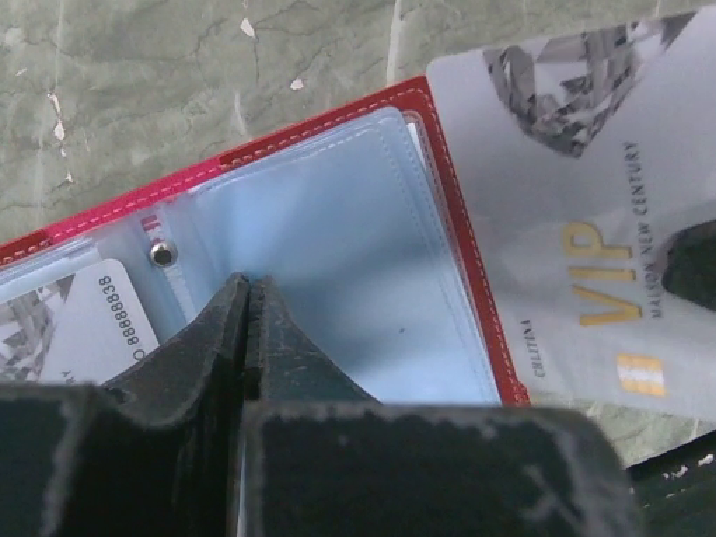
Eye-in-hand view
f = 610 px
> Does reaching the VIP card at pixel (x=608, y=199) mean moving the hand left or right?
That's right.
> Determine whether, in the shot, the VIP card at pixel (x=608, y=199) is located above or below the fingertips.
In the shot, the VIP card at pixel (x=608, y=199) is above the fingertips.
